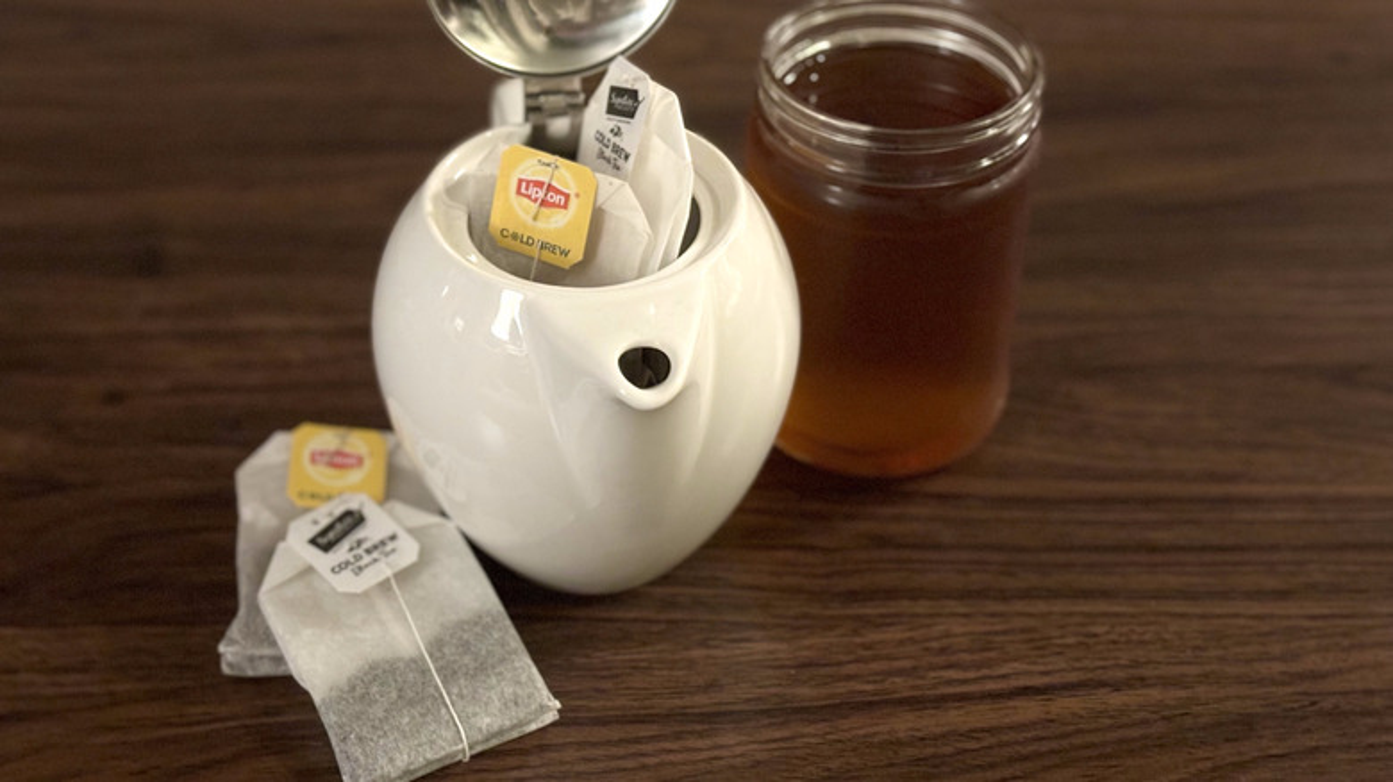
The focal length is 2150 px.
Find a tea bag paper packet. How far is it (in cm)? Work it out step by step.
Pixel: (272, 531)
Endpoints: (222, 668), (370, 431)
Size in pixels = √((370 - 222)² + (668 - 431)²) = 279 px
True size ≈ 8.3 cm
Depth = focal length × true size / size in pixels = 2150 × 8.3 / 279 = 64.0 cm
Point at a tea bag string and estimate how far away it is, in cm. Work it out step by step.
Pixel: (429, 665)
Endpoints: (388, 565), (468, 761)
Size in pixels = √((468 - 388)² + (761 - 565)²) = 212 px
True size ≈ 5.9 cm
Depth = focal length × true size / size in pixels = 2150 × 5.9 / 212 = 59.8 cm
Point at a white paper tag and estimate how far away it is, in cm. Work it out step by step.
Pixel: (352, 543)
Endpoints: (290, 531), (417, 556)
Size in pixels = √((417 - 290)² + (556 - 531)²) = 129 px
True size ≈ 3.7 cm
Depth = focal length × true size / size in pixels = 2150 × 3.7 / 129 = 61.7 cm
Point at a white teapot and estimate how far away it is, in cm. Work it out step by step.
Pixel: (590, 384)
Endpoints: (386, 402), (793, 366)
Size in pixels = √((793 - 386)² + (402 - 366)²) = 409 px
True size ≈ 10.8 cm
Depth = focal length × true size / size in pixels = 2150 × 10.8 / 409 = 56.8 cm
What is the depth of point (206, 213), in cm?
76.0
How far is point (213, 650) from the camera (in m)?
0.606
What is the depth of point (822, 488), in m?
0.665
